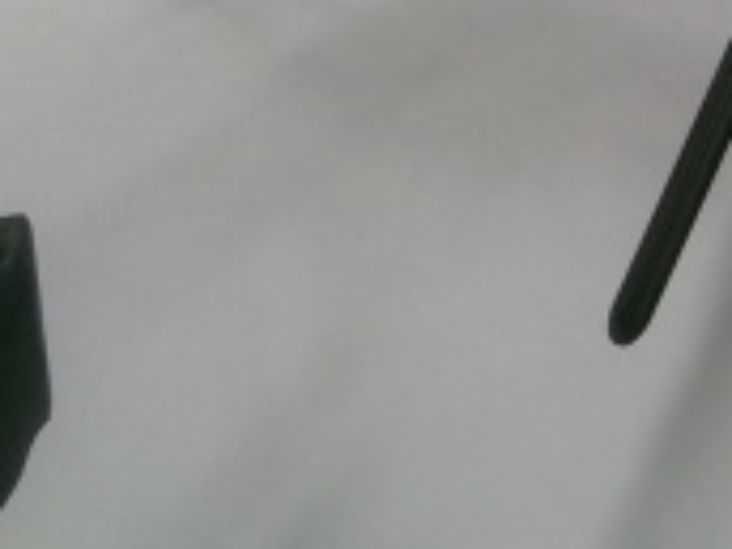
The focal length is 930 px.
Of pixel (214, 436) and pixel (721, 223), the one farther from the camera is pixel (721, 223).
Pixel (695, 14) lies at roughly 15.5 inches from the camera.
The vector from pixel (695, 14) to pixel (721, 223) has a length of 5.8 inches.
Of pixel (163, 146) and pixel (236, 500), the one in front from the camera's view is pixel (236, 500).
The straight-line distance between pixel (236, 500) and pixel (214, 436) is 0.6 inches.
